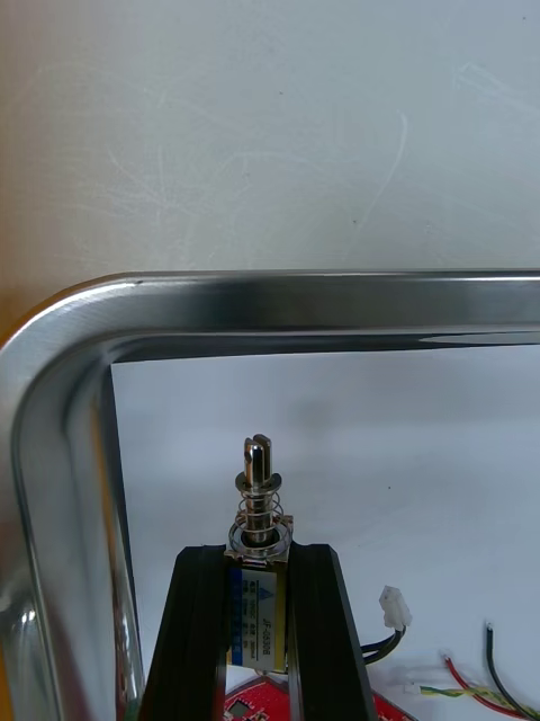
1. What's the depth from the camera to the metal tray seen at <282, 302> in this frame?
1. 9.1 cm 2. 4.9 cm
1
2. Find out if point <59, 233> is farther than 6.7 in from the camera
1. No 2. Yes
1
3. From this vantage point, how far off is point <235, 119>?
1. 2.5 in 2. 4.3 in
2
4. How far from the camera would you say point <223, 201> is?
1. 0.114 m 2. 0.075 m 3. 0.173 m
1
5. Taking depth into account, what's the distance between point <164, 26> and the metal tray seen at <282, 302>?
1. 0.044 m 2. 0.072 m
2
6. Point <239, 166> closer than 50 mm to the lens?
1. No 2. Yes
1
